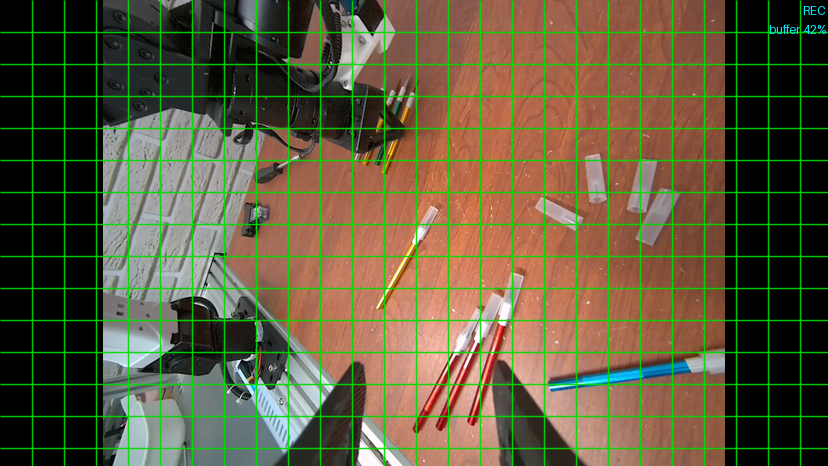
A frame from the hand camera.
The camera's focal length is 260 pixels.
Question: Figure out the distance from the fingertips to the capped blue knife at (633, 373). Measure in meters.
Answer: 0.185

